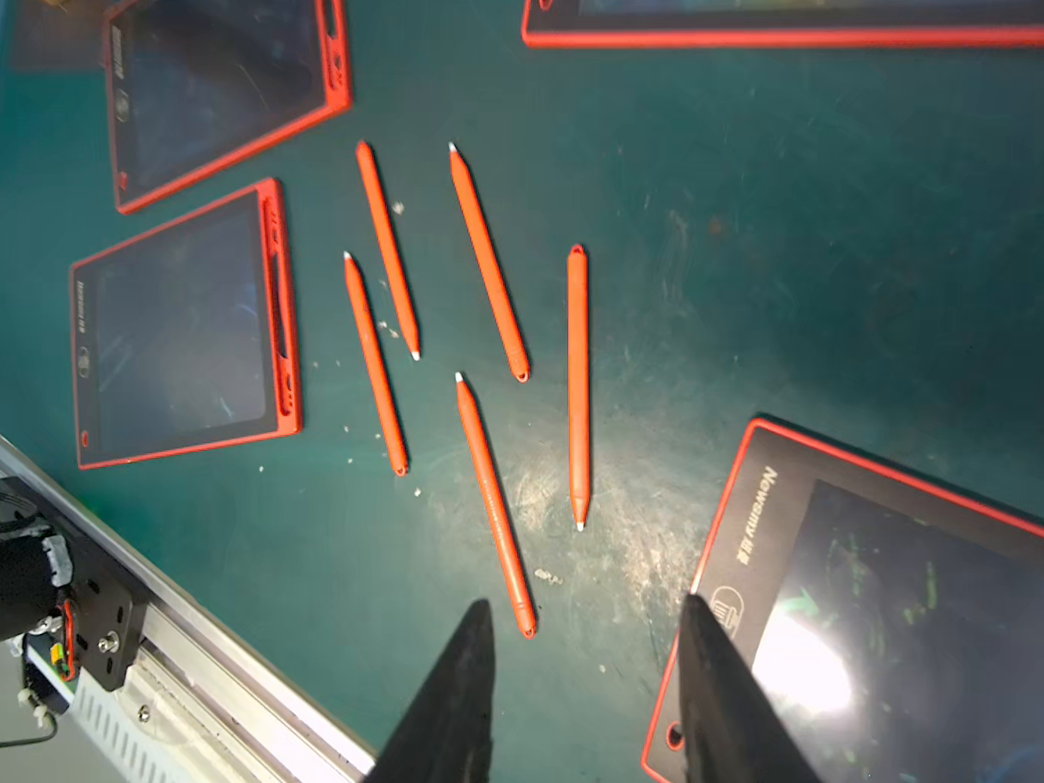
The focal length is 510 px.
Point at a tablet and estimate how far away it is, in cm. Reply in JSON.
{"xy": [183, 318], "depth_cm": 33.5}
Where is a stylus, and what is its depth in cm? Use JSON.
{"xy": [491, 491], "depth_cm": 24.3}
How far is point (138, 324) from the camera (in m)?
0.355
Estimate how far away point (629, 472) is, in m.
0.221
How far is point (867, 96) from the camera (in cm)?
19.1
